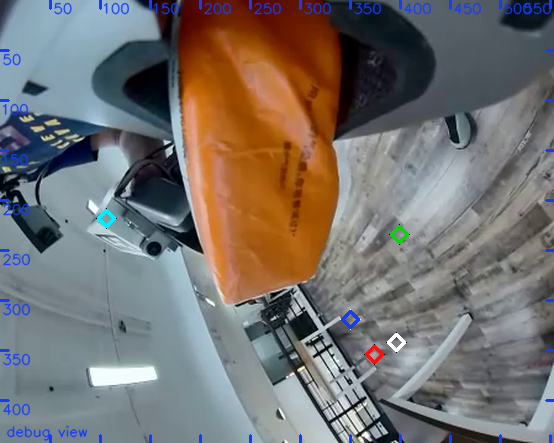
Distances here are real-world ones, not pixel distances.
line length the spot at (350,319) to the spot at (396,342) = 3 feet.
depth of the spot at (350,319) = 7 feet.
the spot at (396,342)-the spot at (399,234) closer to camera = The spot at (399,234).
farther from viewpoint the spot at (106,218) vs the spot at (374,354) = The spot at (374,354).
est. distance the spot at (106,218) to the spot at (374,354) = 9 feet.
